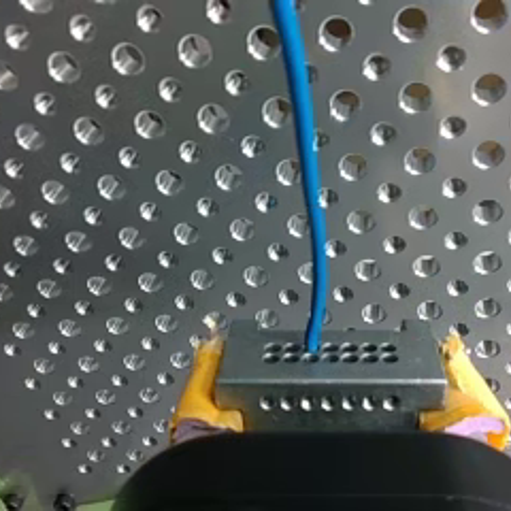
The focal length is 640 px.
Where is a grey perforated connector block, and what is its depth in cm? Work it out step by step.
Position in the image: (356, 388)
Edge pixels: (218, 376), (443, 376)
Size in pixels = 443 - 218 = 225 px
Physical size ~ 3.9 cm
Depth = focal length * physical size / size in pixels = 640 * 3.9 / 225 = 11.1 cm
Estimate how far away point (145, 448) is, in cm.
29.8
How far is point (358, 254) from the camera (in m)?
0.22
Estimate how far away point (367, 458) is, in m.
0.08
